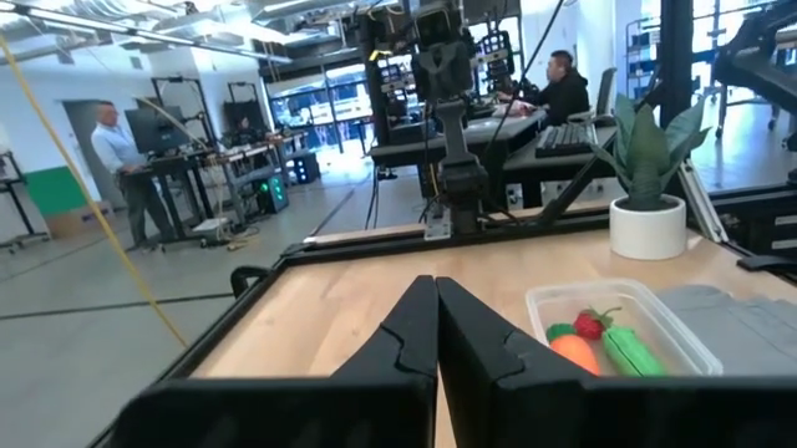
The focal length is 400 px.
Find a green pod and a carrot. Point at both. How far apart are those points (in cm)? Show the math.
Green pod: at (629, 354), depth ≈ 36.0 cm
Carrot: at (568, 344), depth ≈ 36.7 cm
Gap across the image ≈ 5.3 cm
Depth gap = 36.7 - 36.0 = 0.7 cm
Straight-line distance = √(gap across the image² + depth gap²) = √(5.3² + 0.7²) = 5.3 cm
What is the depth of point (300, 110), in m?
5.13
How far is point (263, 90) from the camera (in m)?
5.25
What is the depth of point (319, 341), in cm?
52.6
